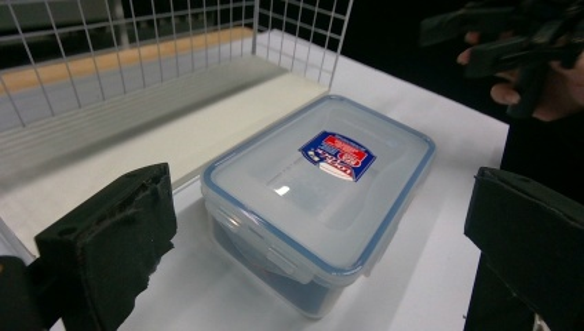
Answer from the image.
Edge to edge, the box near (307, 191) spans 13 centimeters.
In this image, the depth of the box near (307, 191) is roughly 20 centimeters.
